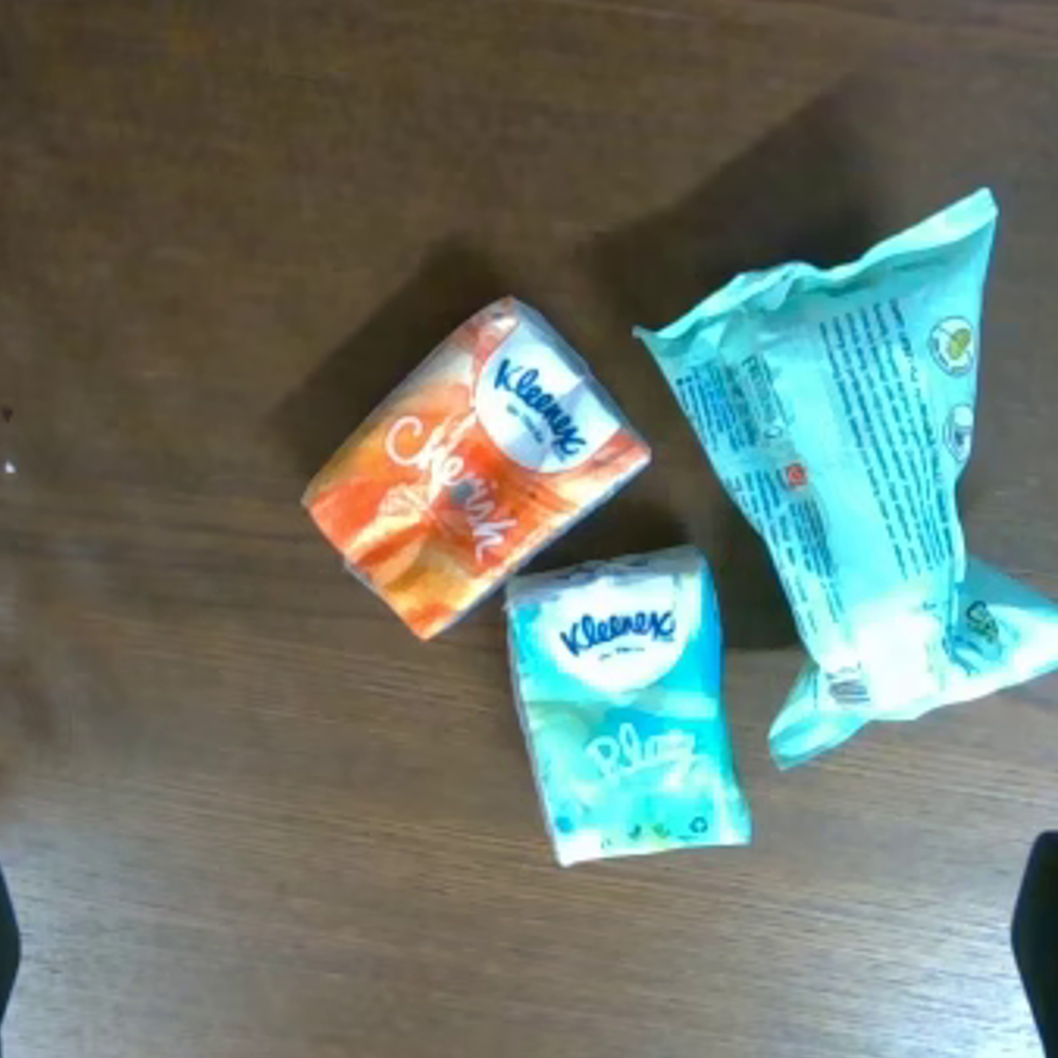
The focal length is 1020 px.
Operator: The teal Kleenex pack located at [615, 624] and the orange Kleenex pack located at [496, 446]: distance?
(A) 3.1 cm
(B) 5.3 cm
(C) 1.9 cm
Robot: B
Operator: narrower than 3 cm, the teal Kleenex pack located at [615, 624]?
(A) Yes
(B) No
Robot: B
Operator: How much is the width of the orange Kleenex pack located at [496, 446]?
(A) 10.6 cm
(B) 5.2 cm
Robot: B
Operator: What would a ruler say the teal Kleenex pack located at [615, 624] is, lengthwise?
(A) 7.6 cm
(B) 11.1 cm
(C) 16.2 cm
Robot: A
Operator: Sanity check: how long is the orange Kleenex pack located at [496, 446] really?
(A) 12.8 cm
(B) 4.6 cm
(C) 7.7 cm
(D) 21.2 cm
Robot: C
